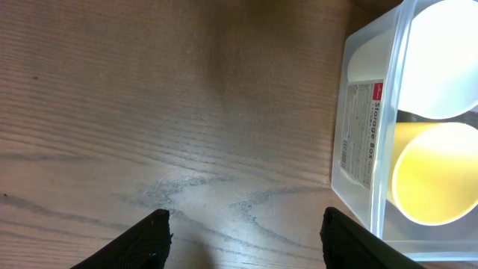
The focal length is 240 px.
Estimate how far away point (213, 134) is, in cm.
24.6
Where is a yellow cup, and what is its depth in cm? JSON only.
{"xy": [432, 193], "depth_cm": 19.7}
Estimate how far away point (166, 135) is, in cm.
24.3
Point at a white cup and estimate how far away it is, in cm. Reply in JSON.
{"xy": [438, 92], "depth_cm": 17.3}
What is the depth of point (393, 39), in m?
0.158
